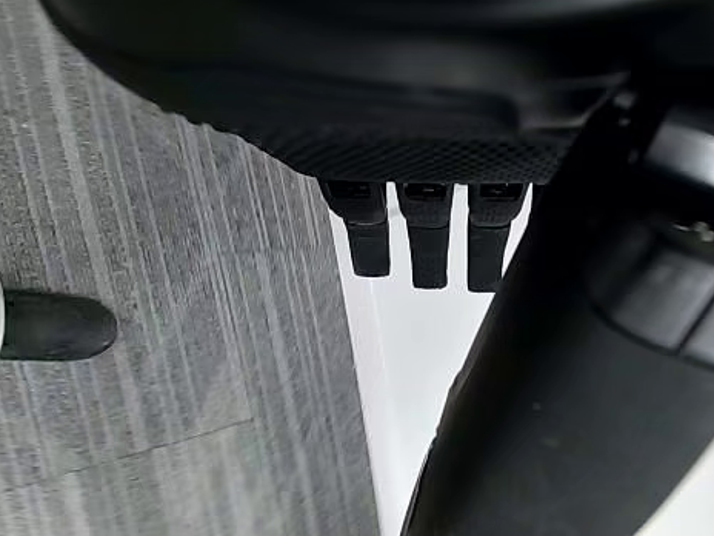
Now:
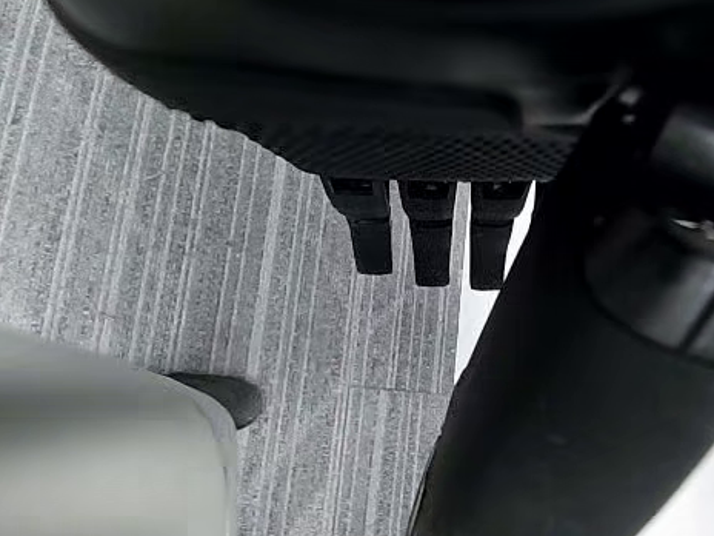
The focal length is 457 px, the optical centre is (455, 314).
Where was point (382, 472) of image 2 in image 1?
[282, 332]
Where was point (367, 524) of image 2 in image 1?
[282, 382]
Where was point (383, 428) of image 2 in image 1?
[270, 290]
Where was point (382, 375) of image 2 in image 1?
[251, 237]
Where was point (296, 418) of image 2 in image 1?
[169, 297]
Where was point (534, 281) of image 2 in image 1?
on the gripper
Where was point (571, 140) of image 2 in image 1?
on the gripper
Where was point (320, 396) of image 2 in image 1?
[189, 271]
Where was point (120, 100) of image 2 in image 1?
out of view
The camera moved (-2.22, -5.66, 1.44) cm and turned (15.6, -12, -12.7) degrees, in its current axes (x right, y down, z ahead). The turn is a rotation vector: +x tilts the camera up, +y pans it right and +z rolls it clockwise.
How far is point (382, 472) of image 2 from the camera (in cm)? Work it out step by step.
Match in image 1: (282, 332)
Lens distortion: small
Without the rotation = (282, 332) rotated by (-15.6, 12, 12.7) degrees = (367, 428)
Parallax in y = 428 - 472 = -44 px
Pixels from centre = 428 - 314 = 114 px
Depth = (focal length × move down - pixels from centre × move ahead) / parallax = (457 × (-5.66) - 114 × 1.44) / (-44) = (-2586.62 - 164.16) / (-44) = -2750.78 / (-44) = 62.5 cm
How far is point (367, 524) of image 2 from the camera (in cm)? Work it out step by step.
Match in image 1: (282, 382)
Lens distortion: small
Without the rotation = (282, 382) rotated by (-15.6, 12, 12.7) degrees = (352, 478)
Parallax in y = 478 - 524 = -46 px
Pixels from centre = 478 - 314 = 164 px
Depth = (focal length × move down - pixels from centre × move ahead) / parallax = (457 × (-5.66) - 164 × 1.44) / (-46) = (-2586.62 - 236.16) / (-46) = -2822.78 / (-46) = 61.4 cm
